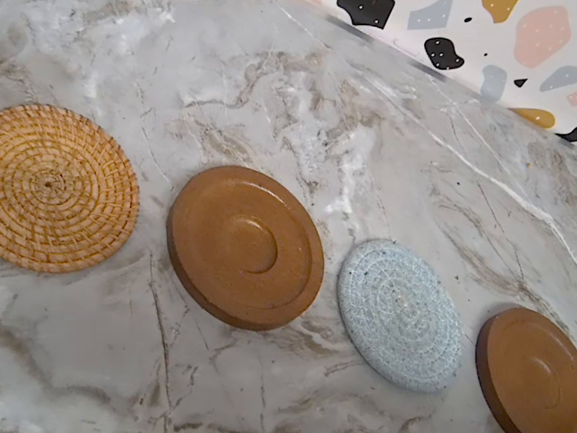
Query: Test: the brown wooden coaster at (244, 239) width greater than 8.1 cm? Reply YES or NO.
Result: YES.
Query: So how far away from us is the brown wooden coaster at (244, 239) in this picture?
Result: 34.9 cm.
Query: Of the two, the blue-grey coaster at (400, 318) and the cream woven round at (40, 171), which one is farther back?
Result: The blue-grey coaster.
